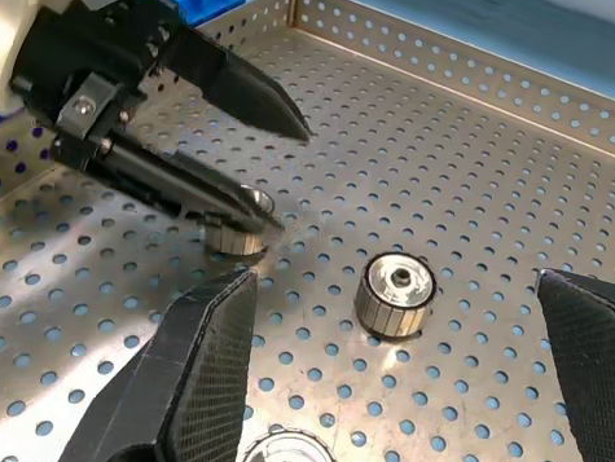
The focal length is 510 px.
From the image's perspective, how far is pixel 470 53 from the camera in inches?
15.26

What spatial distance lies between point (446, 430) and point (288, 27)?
36.2 cm

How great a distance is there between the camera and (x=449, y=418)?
8.63 inches

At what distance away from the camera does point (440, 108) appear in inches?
15.39

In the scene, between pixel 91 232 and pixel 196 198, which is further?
pixel 91 232

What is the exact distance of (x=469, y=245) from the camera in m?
0.289

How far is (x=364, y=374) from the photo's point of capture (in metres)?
0.228

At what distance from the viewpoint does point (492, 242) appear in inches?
11.54

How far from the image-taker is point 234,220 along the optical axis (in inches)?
9.22

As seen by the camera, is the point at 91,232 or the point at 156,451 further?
the point at 91,232

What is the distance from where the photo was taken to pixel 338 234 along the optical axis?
0.284m

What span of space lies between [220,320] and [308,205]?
221mm

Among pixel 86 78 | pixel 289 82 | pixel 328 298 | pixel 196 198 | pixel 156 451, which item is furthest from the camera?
pixel 289 82

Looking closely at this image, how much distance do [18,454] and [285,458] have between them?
0.325ft

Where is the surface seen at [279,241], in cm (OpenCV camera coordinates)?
(-1.5, 0.5, 27.6)

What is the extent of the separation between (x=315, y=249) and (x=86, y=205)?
4.89 inches

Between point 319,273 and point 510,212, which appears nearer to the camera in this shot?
point 319,273

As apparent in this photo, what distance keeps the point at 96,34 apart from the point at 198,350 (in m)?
0.154

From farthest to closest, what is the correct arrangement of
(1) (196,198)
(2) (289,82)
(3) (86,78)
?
(2) (289,82) → (1) (196,198) → (3) (86,78)

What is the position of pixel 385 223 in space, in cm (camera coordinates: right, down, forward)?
(4.5, -0.5, 29.7)

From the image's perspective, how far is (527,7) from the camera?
536mm

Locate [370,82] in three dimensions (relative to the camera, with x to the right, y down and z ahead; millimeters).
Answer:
(51, -119, 405)

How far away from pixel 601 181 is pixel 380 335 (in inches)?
8.68
